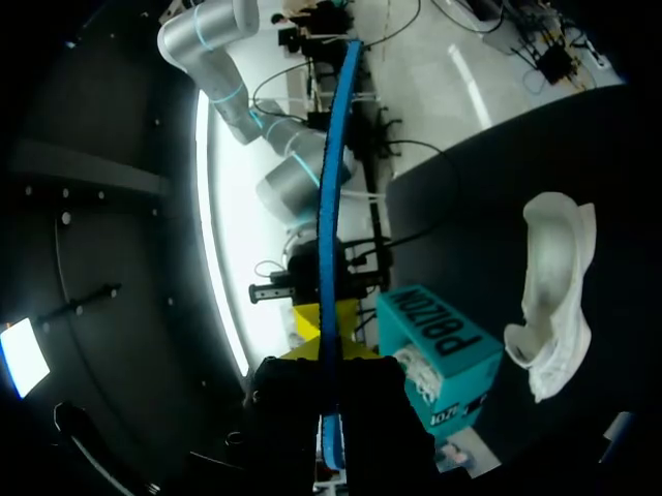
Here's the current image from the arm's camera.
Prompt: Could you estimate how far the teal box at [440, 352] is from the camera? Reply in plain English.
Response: Approximately 35 centimeters.

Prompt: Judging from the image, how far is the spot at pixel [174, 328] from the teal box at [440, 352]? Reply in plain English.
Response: The distance is about 343 centimeters.

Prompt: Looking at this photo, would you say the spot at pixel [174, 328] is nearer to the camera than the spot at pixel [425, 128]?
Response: No

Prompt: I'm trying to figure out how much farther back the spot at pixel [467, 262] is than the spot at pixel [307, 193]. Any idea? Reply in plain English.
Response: About 10 centimeters.

